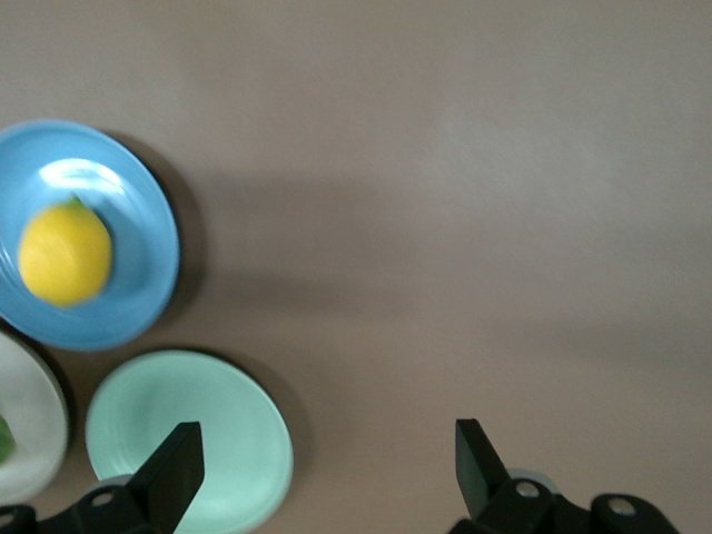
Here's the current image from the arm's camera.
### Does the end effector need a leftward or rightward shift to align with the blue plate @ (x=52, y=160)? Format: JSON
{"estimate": "left"}

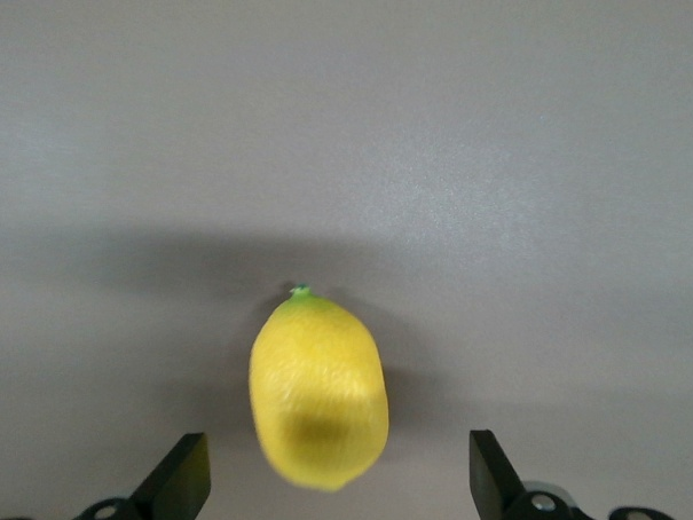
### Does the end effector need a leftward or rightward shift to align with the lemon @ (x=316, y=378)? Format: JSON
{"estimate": "left"}

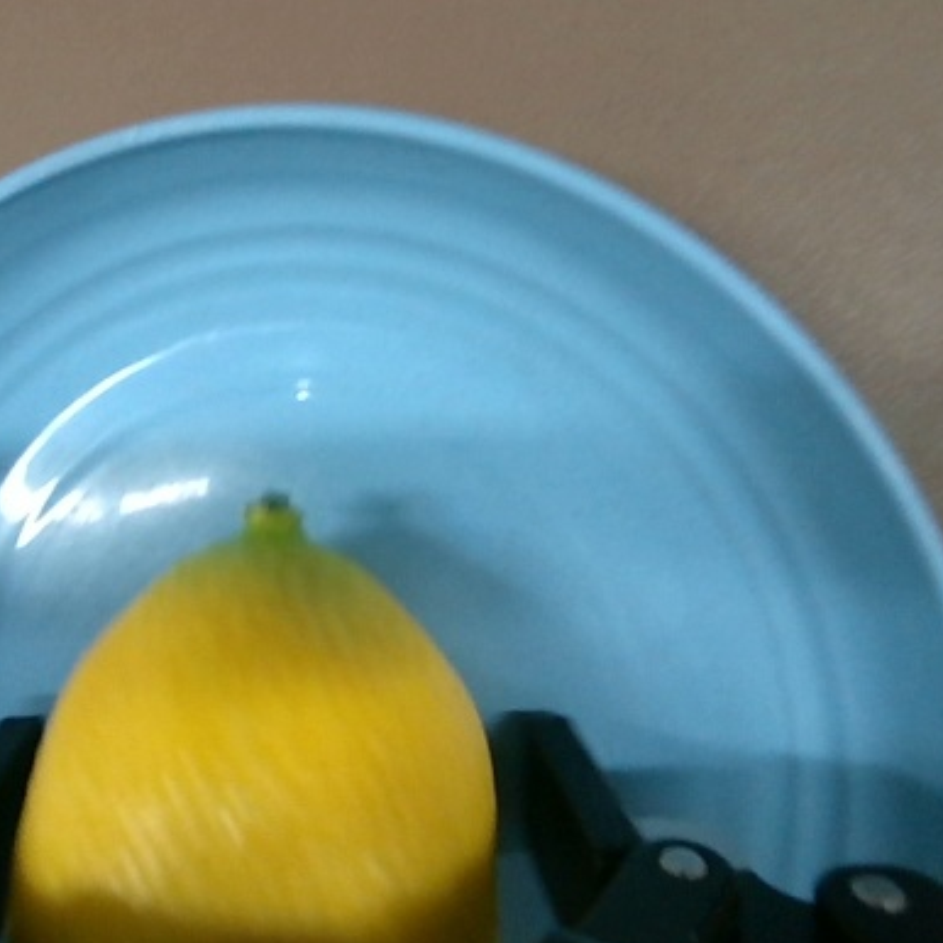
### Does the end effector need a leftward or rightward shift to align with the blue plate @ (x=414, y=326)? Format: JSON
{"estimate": "right"}

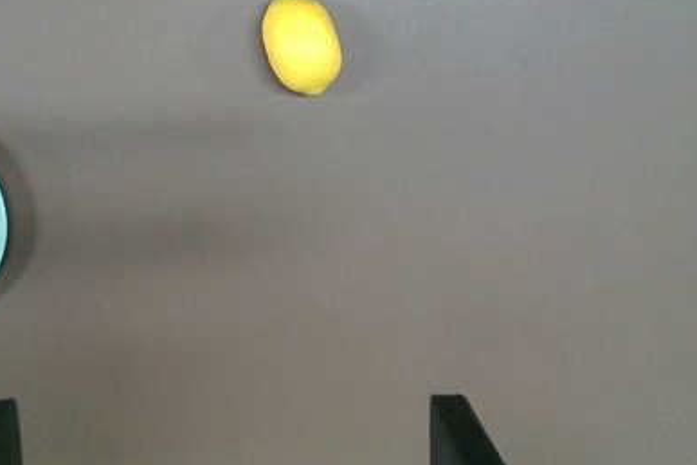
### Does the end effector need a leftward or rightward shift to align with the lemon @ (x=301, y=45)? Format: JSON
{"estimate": "right"}

